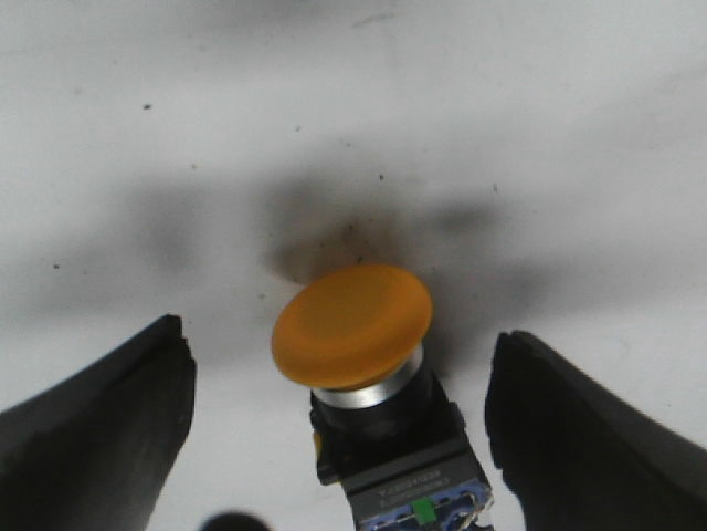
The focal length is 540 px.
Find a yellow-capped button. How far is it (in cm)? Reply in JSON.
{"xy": [351, 326], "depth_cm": 11.9}
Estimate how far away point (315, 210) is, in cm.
13.5
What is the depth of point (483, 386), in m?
0.163
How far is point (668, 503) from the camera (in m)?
0.065
